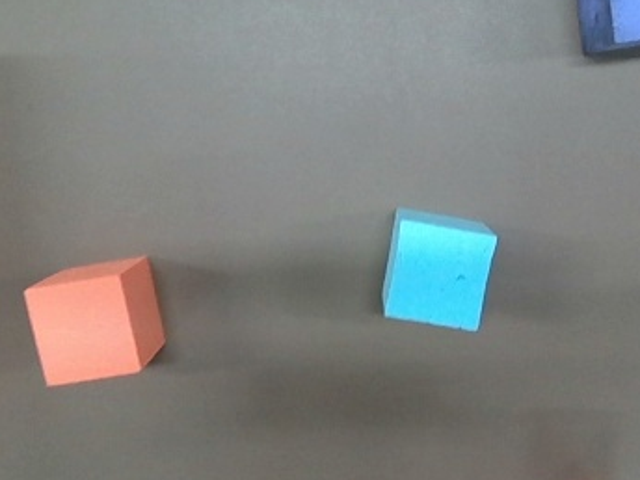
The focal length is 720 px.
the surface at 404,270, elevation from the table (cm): 5.9
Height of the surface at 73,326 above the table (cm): 6.2
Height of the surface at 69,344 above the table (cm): 6.2
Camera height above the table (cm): 47.9
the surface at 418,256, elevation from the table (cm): 5.8
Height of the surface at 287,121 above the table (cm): 0.0
